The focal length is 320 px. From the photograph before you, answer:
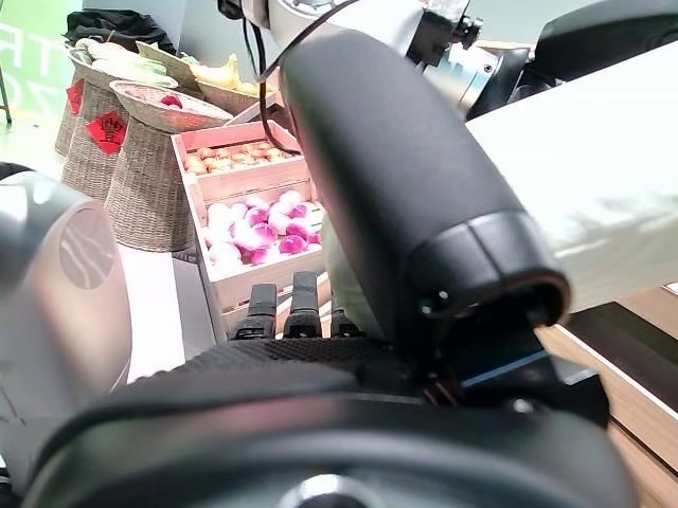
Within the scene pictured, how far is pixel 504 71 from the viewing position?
21.1cm

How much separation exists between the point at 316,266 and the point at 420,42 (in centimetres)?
37.4

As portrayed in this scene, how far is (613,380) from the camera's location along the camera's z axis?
331 mm

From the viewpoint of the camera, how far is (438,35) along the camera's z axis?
185mm

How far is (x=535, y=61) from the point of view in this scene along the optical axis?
205mm

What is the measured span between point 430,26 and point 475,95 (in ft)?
0.175

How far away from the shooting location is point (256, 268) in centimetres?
47.9

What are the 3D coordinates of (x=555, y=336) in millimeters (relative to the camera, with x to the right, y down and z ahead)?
(262, 104, 382)

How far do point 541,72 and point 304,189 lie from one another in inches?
27.15

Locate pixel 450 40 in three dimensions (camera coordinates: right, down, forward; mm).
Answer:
(68, -124, 190)

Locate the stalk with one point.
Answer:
[593, 212]

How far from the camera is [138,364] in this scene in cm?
71.6

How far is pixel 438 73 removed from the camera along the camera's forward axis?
0.208 metres

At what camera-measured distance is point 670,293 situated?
0.965 feet
